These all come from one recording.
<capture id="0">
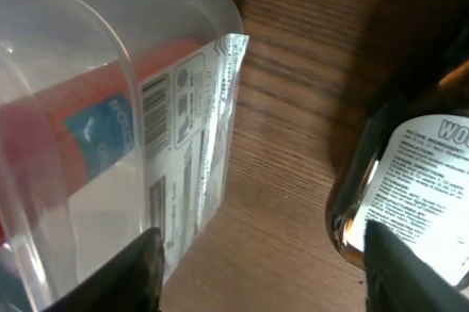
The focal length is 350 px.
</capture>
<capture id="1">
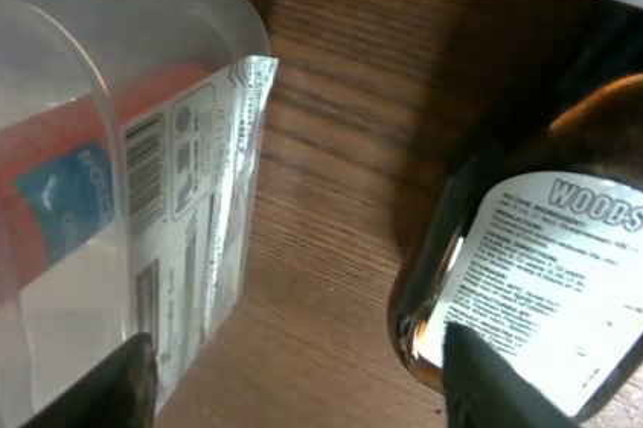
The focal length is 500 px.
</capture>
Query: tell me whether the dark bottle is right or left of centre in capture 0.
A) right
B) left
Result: A
